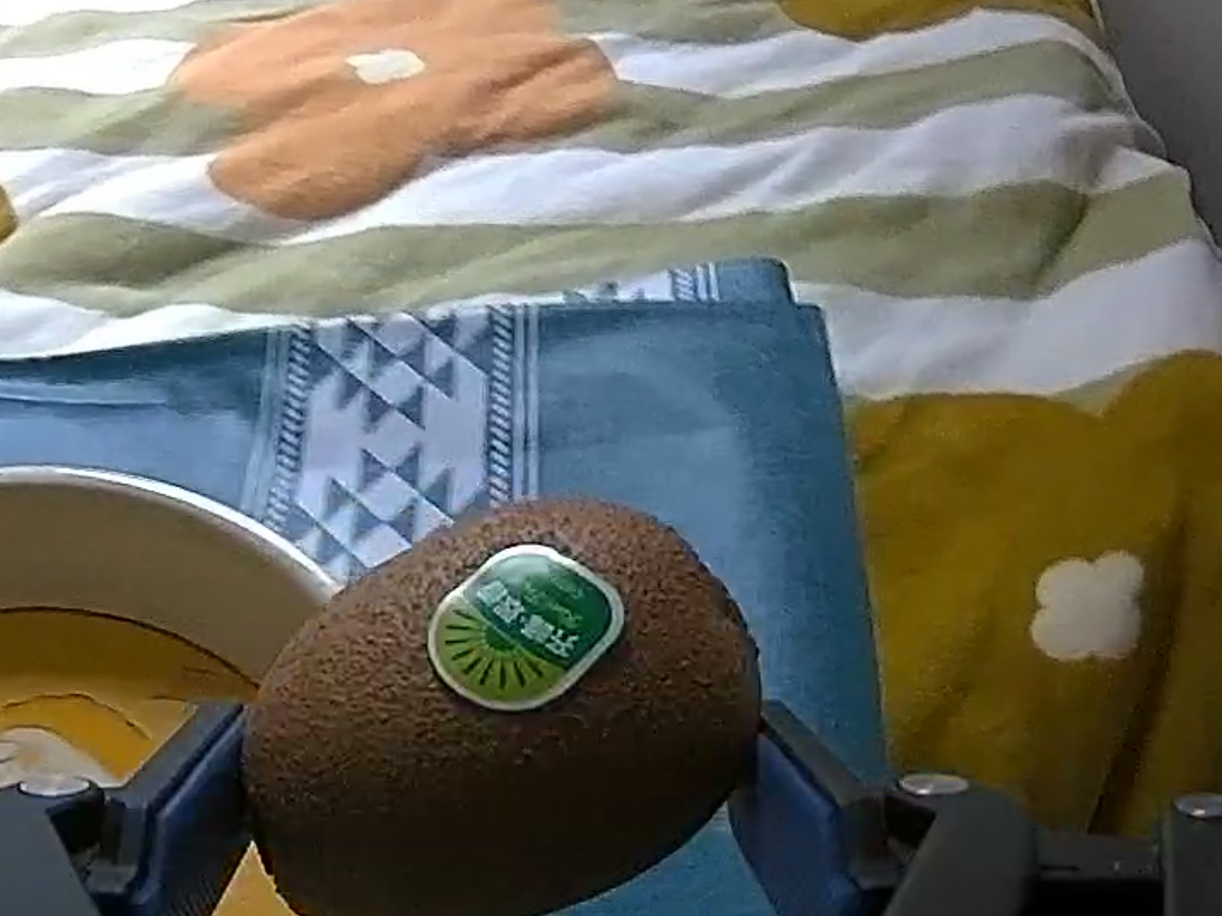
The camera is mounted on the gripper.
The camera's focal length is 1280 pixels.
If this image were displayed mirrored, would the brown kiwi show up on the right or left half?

right

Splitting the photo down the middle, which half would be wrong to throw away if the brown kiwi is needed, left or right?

left

